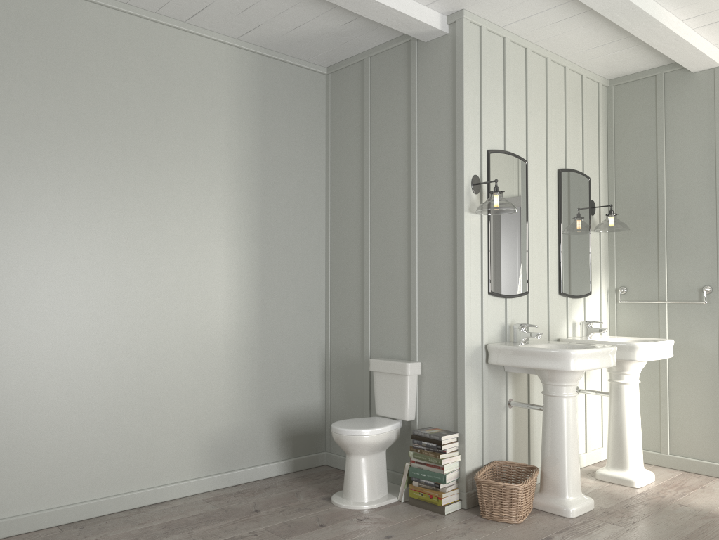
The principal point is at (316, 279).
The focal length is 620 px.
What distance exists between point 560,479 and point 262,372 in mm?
1846

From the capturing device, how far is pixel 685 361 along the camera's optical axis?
165 inches

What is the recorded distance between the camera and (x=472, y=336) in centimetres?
350

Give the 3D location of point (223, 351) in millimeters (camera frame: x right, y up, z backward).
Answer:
(-567, -442, -3804)

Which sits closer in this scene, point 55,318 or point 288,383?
point 55,318

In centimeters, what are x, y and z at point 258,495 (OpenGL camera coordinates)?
(-34, -126, -364)

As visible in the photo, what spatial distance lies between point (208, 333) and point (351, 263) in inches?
42.3

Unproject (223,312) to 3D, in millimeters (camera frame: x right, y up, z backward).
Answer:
(-568, -201, -3810)

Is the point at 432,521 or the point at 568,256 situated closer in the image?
the point at 432,521

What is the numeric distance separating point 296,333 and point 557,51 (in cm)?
254

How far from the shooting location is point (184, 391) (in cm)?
363

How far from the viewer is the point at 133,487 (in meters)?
3.41

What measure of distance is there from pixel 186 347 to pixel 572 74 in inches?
126

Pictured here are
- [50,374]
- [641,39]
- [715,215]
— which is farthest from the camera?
[715,215]

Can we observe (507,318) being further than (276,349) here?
No

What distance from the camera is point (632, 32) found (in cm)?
356

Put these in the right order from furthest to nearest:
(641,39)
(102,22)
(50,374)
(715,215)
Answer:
(715,215) > (641,39) > (102,22) > (50,374)

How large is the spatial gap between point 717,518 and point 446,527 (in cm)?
147

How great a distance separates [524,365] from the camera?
3.33 meters

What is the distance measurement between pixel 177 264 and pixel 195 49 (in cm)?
129

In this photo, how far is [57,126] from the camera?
3.19 metres

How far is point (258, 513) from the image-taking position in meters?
3.33

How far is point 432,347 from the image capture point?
362 centimetres
